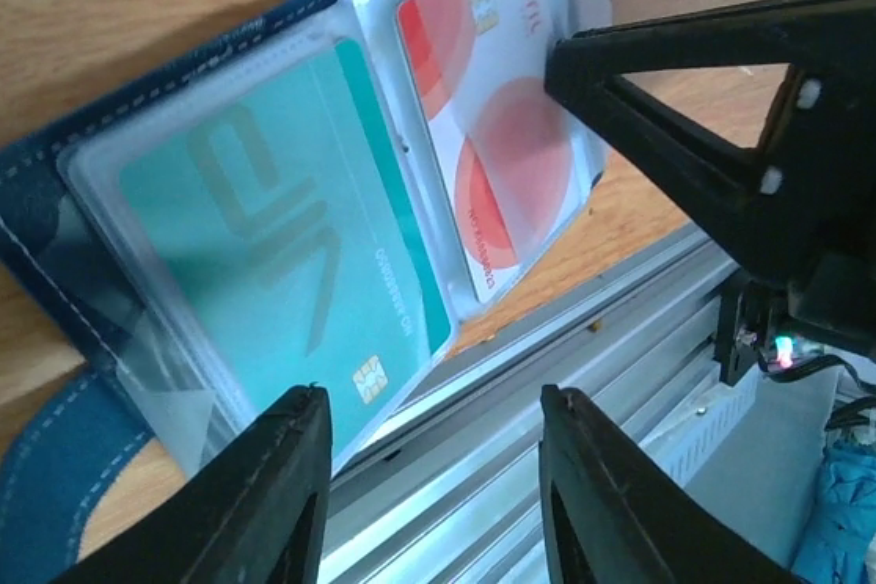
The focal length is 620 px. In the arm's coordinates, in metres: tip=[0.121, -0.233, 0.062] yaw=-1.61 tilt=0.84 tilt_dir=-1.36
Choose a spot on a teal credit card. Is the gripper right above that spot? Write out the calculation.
Teal credit card: at (273, 211)
Going straight down, the gripper lands at: (281, 330)
Offset right in the picture ≈ 0.000 m
Offset up in the picture ≈ 0.025 m
Picture right, in the arm's axes = (cos(yaw), sin(yaw)) = (cos(-1.61), sin(-1.61)) = (-0.039, -0.999)
Picture up, in the arm's axes = (-sin(yaw), cos(yaw)) = (0.999, -0.039)
Move = offset right * picture right + offset up * picture up = 0.000 * (-0.039, -0.999) + 0.025 * (0.999, -0.039) = (0.025, -0.001) m
New position = tip + move = (0.121, -0.233) + (0.025, -0.001) = (0.146, -0.234) m
Distance to move = sqrt(0.025^2 + (-0.001)^2) = 0.025 m
Lined up (within 0.02 m)? 0.025 >= 0.02, so no
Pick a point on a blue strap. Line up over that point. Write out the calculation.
Blue strap: at (71, 451)
Going straight down, the gripper lands at: (281, 330)
Offset right in the picture ≈ -0.037 m
Offset up in the picture ≈ -0.014 m
Picture right, in the arm's axes = (cos(yaw), sin(yaw)) = (cos(-1.61), sin(-1.61)) = (-0.039, -0.999)
Picture up, in the arm's axes = (-sin(yaw), cos(yaw)) = (0.999, -0.039)
Move = offset right * picture right + offset up * picture up = -0.037 * (-0.039, -0.999) + (-0.014) * (0.999, -0.039) = (-0.013, 0.038) m
New position = tip + move = (0.121, -0.233) + (-0.013, 0.038) = (0.108, -0.195) m
Distance to move = sqrt((-0.013)^2 + 0.038^2) = 0.040 m
Lined up before the move (within 0.02 m)? 0.040 >= 0.02, so no
